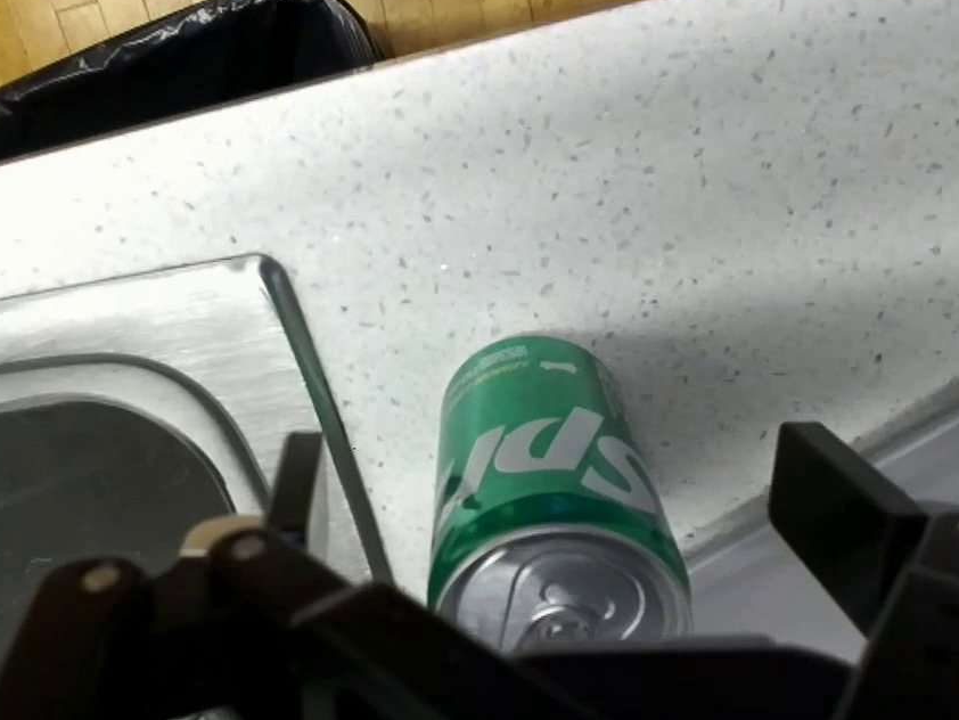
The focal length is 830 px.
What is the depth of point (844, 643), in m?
0.29
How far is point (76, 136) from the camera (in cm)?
62.0
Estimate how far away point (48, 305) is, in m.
0.27
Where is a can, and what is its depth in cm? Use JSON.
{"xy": [555, 554], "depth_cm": 17.0}
